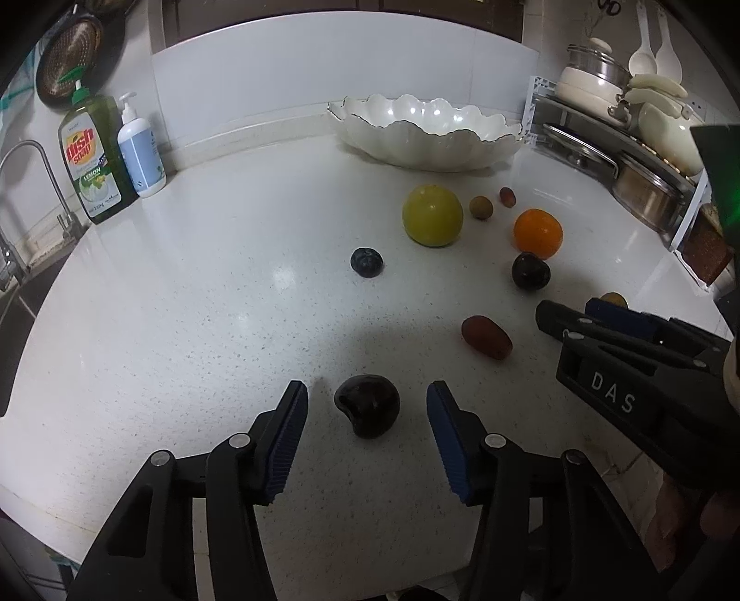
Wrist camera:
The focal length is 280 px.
Prompt: Tell me how far into the scene the dark cherry seen at (368,412) sits, measured from the camera. Report lengths in centimetres.
Response: 11.5cm

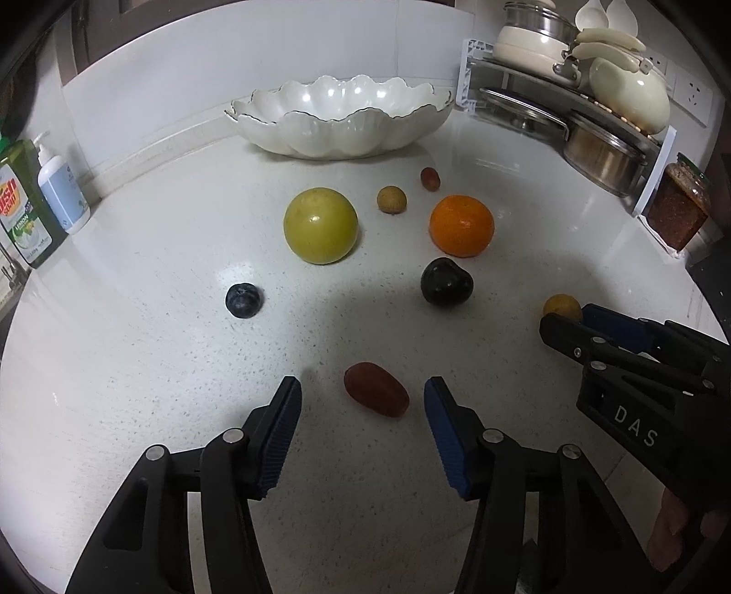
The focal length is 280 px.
Prompt: Tell me how far into the scene the blueberry seen at (244,299) sits, measured from the camera. Report lengths in centimetres.
Response: 15.3cm

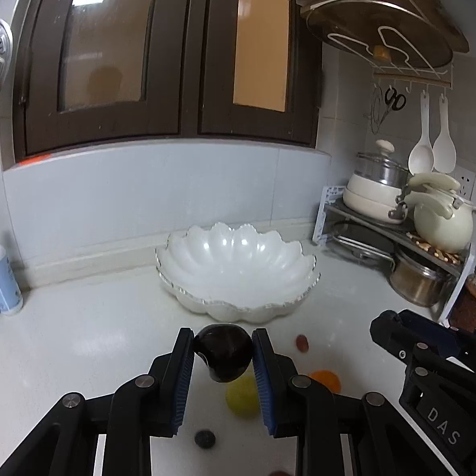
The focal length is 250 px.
Prompt: Tell me how far into the scene the plum seen at (223,351) sits, measured from the camera. Report lengths in centimetres.
Response: 10.8cm

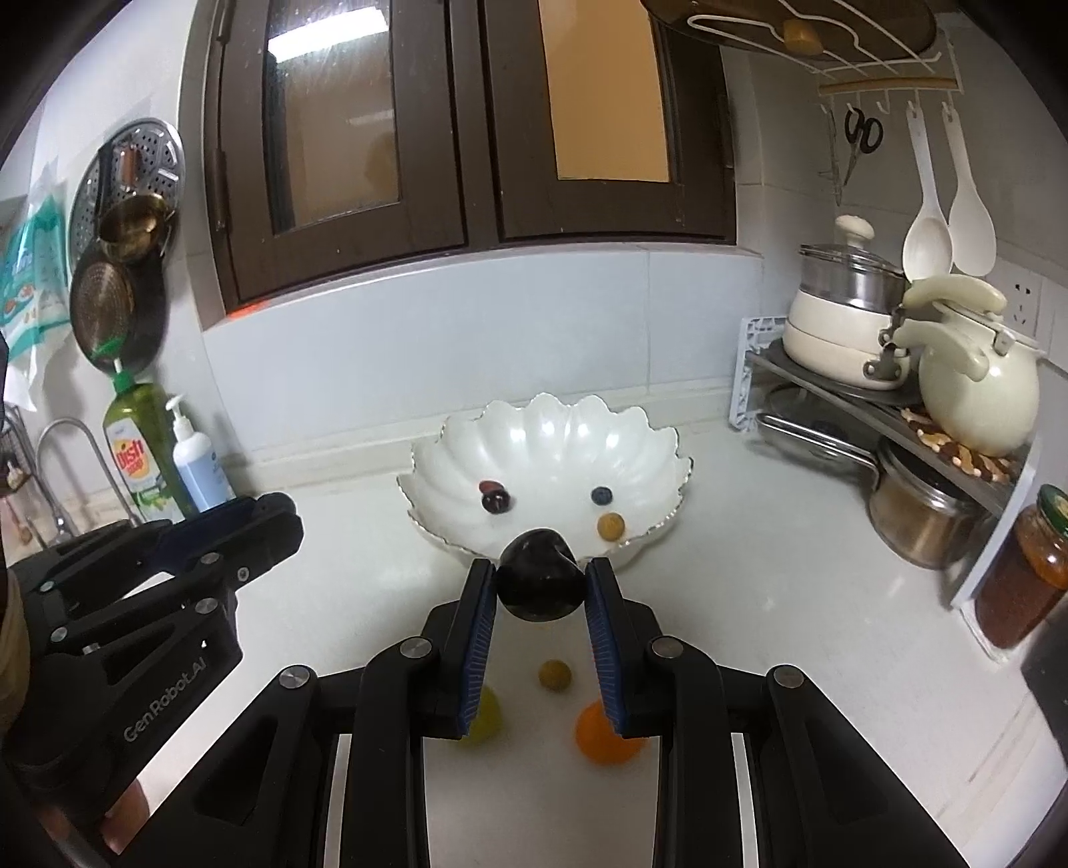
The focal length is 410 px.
Prompt: Tell me how far into the scene the bigger plum seen at (541,574) sits, measured from the camera. Report lengths in centimetres.
Response: 11.5cm

